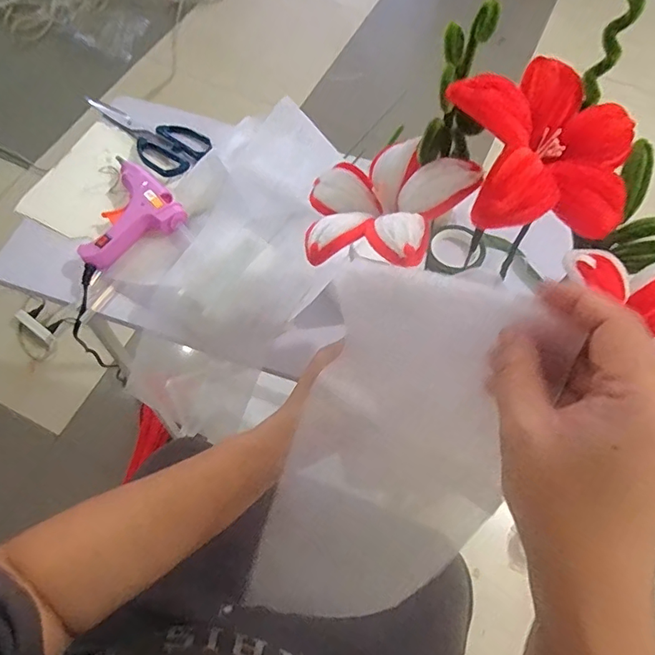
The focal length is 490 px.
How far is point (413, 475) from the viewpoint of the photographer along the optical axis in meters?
0.325

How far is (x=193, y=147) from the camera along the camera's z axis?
54.8 cm

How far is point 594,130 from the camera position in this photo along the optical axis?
0.938 feet

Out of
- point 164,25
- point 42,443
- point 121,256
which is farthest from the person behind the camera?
point 164,25

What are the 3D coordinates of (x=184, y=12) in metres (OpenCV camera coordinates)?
(-0.508, -1.113, 1.746)

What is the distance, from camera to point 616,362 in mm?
197

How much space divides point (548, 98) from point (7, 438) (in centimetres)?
116.4

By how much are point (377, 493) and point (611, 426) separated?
176 millimetres

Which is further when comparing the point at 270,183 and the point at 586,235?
the point at 270,183

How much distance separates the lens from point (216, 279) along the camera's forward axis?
43.9 cm

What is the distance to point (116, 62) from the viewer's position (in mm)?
1629

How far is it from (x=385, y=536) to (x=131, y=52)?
1817 millimetres

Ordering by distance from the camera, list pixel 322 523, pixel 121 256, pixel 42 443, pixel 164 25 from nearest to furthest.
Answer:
pixel 322 523 → pixel 121 256 → pixel 42 443 → pixel 164 25

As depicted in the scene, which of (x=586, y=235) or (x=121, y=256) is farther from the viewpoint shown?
(x=121, y=256)

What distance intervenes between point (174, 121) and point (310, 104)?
1.169 m

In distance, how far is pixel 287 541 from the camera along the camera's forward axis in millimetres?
349

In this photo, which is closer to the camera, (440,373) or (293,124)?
(440,373)

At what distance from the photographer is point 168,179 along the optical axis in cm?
53.0

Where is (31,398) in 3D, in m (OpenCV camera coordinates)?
(-0.664, 0.161, 1.058)

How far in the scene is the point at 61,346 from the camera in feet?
3.630

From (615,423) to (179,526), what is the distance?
0.272 m

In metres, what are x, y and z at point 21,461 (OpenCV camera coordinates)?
(-0.662, 0.291, 1.015)

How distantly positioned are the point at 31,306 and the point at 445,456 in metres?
1.171
